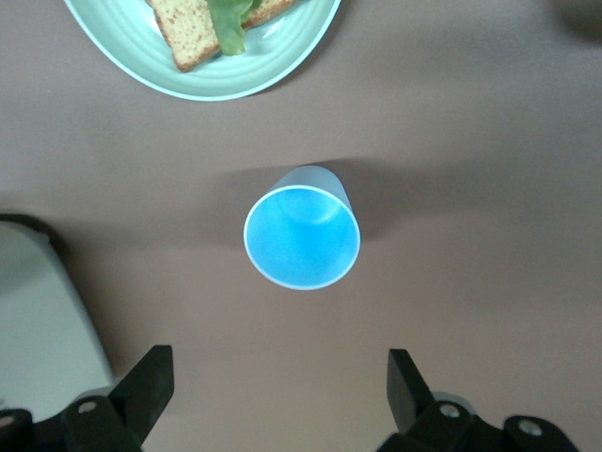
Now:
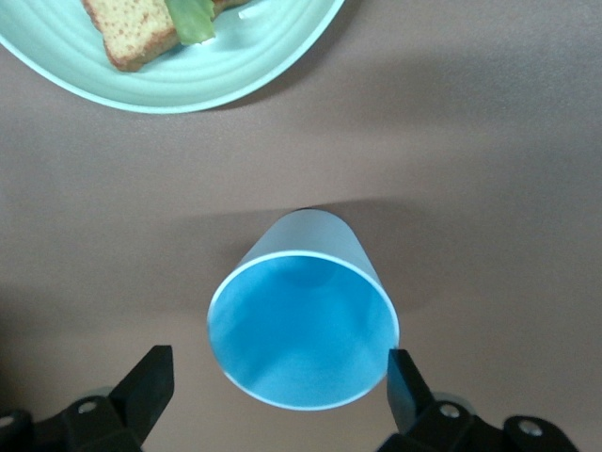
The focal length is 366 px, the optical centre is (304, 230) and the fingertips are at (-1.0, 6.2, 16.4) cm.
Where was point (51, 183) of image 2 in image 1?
[128, 148]
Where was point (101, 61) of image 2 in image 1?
[169, 66]
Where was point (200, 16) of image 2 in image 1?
[237, 39]
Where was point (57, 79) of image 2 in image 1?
[137, 76]
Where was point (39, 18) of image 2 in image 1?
[128, 38]
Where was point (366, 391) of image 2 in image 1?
[341, 274]
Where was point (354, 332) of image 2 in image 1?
[337, 245]
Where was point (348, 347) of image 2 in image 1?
[333, 254]
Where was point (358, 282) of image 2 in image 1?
[340, 212]
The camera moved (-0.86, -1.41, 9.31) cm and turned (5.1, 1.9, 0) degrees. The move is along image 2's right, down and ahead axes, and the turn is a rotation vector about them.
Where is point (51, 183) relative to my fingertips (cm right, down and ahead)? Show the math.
Match in image 1: (128, 148)
Lens distortion: small
Corrected for the turn = (128, 148) rotated by (-5.1, -1.9, 0) degrees = (116, 181)
Shift in x = 116 − 51 = 65 px
Pixels from centre = 116 − 304 = -188 px
Depth = (focal length × move right − pixels from centre × move ahead) / shift = (366 × (-0.86) − (-188) × 9.31) / 65 = (-314.76 − (-1750.28)) / 65 = 1435.52 / 65 = 22.1 cm
Right of the camera ≈ -15.4 cm
Down from the camera ≈ -2.9 cm
Offset = (right, down, depth) − fingertips = (-15.4, -2.9, 22.1) − (-1.0, 6.2, 16.4) = (-14.4, -9.1, 5.7) cm
If I closed now, would that point be between the fingertips? no
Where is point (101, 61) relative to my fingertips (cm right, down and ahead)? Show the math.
Match in image 1: (169, 66)
Lens distortion: small
Corrected for the turn = (169, 66) rotated by (-5.1, -1.9, 0) degrees = (160, 102)
Shift in x = 160 − 101 = 59 px
Pixels from centre = 160 − 304 = -144 px
Depth = (focal length × move right − pixels from centre × move ahead) / shift = (366 × (-0.86) − (-144) × 9.31) / 59 = (-314.76 − (-1340.64)) / 59 = 1025.88 / 59 = 17.4 cm
Right of the camera ≈ -9.8 cm
Down from the camera ≈ -8.1 cm
Offset = (right, down, depth) − fingertips = (-9.8, -8.1, 17.4) − (-1.0, 6.2, 16.4) = (-8.8, -14.3, 1.0) cm
If I closed now, would that point be between the fingertips? no
